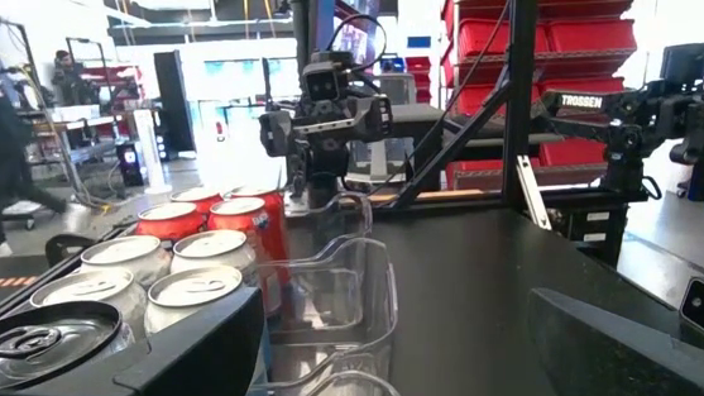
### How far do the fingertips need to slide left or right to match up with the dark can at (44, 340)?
Left 124 millimetres

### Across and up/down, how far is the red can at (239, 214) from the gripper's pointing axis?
Left 135 millimetres / down 65 millimetres

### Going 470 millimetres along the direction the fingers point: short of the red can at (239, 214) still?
No

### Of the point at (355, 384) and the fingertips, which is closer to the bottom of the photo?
The point at (355, 384)

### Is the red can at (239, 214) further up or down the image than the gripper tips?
Up

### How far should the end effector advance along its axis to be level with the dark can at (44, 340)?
Around 24 millimetres

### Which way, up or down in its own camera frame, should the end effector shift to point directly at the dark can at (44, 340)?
Down

